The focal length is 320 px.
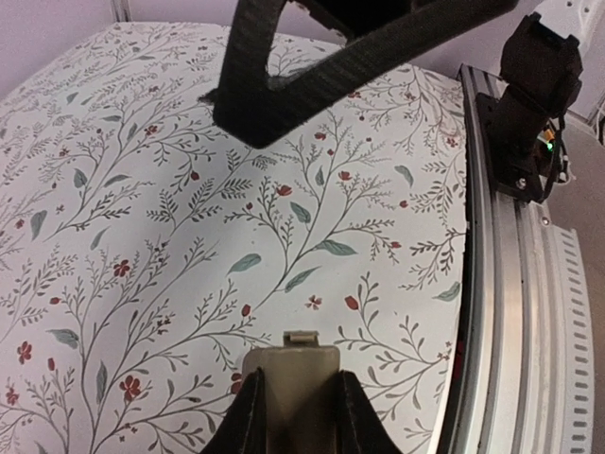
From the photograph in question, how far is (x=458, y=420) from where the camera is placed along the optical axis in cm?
16.5

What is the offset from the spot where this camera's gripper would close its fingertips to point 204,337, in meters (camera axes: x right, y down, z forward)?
(-0.061, 0.021, 0.096)

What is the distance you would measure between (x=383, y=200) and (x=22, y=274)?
31.6cm

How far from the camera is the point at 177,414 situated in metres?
0.159

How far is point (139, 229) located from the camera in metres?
0.234

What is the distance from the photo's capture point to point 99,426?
0.146 m

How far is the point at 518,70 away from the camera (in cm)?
24.8

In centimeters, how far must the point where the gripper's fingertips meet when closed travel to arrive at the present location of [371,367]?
10.9

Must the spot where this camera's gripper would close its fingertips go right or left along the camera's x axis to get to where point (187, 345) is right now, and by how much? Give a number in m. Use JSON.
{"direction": "left", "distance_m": 0.071}

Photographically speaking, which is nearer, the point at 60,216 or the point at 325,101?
the point at 325,101

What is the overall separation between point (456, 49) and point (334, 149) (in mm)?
366

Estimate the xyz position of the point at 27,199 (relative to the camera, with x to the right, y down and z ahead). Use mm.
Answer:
(-273, -23, 244)

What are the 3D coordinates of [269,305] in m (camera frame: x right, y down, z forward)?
(-0.020, 0.054, 0.207)

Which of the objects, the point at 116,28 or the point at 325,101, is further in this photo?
the point at 116,28

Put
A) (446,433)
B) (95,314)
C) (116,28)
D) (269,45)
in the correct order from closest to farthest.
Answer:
(269,45), (446,433), (95,314), (116,28)

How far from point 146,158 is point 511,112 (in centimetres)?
38.4

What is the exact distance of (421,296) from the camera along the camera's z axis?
0.216m

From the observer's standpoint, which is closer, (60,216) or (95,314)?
(95,314)

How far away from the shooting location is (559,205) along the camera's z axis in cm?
28.0

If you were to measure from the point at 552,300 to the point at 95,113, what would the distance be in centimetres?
51.8

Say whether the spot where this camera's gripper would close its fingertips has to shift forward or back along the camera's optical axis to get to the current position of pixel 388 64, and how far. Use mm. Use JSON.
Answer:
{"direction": "back", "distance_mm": 29}

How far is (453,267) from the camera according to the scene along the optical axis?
0.231 m

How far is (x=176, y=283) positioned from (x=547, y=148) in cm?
45.7

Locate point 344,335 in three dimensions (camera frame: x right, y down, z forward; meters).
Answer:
(0.029, 0.072, 0.197)

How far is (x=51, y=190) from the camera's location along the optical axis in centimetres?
25.2

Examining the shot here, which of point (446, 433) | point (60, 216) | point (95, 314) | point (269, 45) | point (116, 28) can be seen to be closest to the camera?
point (269, 45)

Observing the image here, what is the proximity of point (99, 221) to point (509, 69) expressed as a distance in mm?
413
